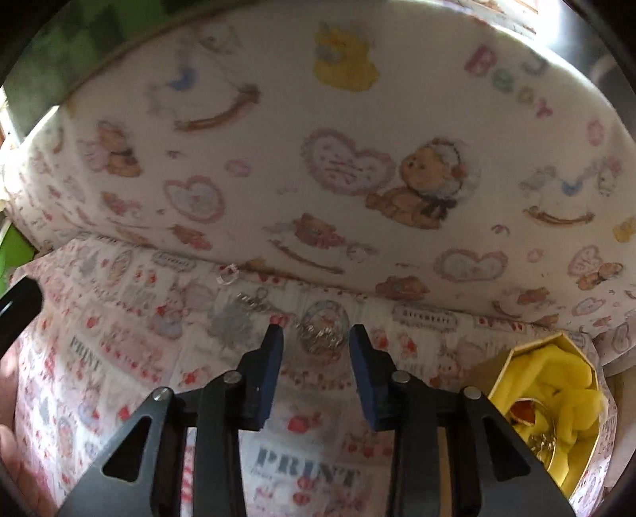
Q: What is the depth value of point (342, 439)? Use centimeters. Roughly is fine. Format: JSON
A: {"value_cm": 10}
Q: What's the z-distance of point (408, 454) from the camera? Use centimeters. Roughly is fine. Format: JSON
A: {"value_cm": 4}
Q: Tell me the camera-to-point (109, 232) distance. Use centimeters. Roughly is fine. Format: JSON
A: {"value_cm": 16}
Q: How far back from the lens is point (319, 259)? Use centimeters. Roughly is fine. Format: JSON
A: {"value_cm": 12}
